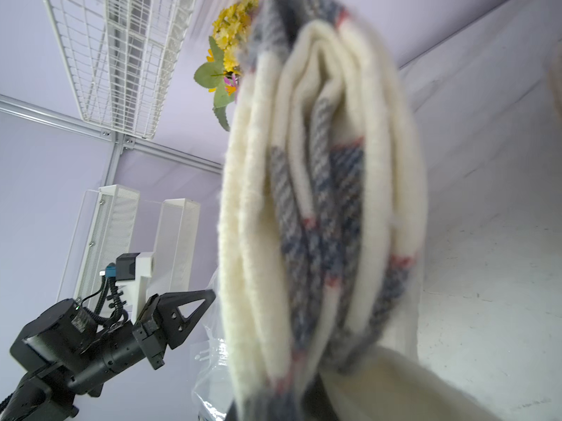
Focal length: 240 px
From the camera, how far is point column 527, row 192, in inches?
9.4in

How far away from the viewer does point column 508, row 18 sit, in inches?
10.8in

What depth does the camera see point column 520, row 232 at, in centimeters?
23.7cm

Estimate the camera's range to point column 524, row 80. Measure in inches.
10.0in

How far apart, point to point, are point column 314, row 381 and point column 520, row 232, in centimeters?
28.7cm

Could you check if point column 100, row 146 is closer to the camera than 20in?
nope

